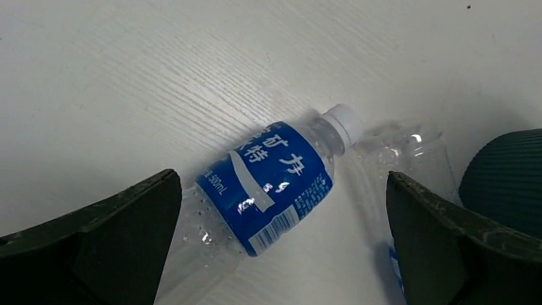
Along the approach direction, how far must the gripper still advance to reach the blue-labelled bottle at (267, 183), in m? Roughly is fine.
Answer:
0.03
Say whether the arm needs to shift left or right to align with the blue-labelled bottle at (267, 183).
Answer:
left
